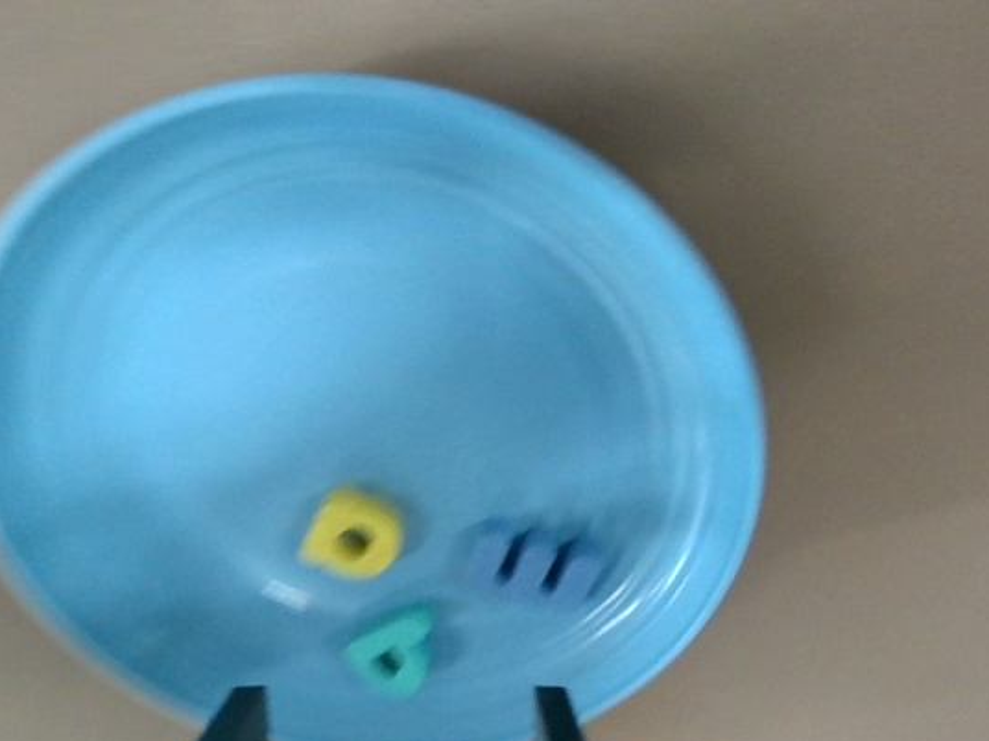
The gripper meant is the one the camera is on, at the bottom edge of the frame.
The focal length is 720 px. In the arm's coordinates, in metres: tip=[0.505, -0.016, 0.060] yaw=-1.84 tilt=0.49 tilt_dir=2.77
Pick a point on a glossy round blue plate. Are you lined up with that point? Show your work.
Glossy round blue plate: at (128, 369)
Spot straight below the gripper: (418, 564)
Error right in the image ~ -0.072 m
Error up in the image ~ 0.061 m
Image right, in the arm's axes = (cos(yaw), sin(yaw)) = (cos(-1.84), sin(-1.84)) = (-0.266, -0.964)
Image up, in the arm's axes = (-sin(yaw), cos(yaw)) = (0.964, -0.266)
Move = error right * image right + error up * image up = -0.072 * (-0.266, -0.964) + 0.061 * (0.964, -0.266) = (0.078, 0.053) m
New position = tip + move = (0.505, -0.016) + (0.078, 0.053) = (0.583, 0.037) m
Distance to move = sqrt(0.078**2 + 0.053**2) = 0.094 m
Lined up (within 0.02 m)? 0.094 >= 0.02, so no
